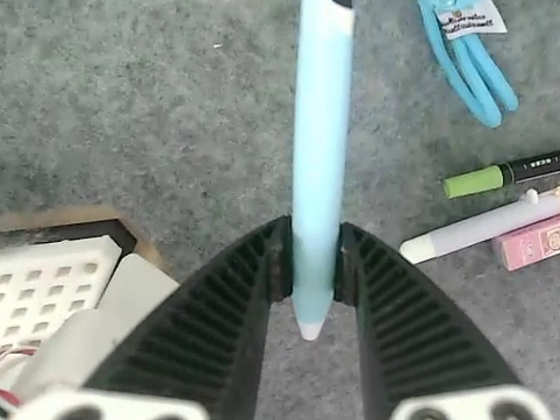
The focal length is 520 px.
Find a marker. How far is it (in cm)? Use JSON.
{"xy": [535, 206], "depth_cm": 24.7}
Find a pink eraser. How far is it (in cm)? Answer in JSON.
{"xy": [522, 247], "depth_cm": 24.5}
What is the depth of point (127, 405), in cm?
7.3
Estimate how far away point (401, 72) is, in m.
0.227
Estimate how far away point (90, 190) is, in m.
0.218
